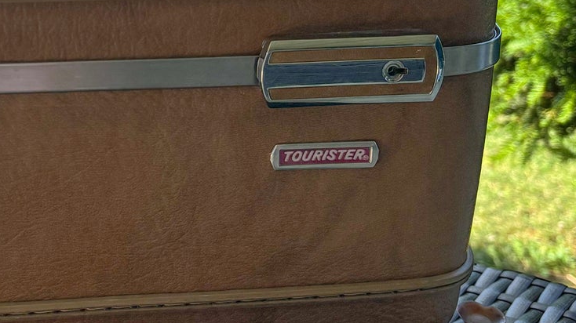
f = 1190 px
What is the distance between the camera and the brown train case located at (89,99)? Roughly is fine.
Its depth is about 0.48 meters.

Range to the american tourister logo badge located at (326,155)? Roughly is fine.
About 0.49 meters from the camera.

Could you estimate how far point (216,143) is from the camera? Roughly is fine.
I'd say 0.49 meters.

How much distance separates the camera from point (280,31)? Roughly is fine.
Around 0.48 meters.

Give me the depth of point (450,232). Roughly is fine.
That's 0.52 meters.

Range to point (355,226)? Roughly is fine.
Close to 0.51 meters.

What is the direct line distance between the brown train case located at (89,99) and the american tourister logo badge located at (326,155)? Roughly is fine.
approx 0.10 meters

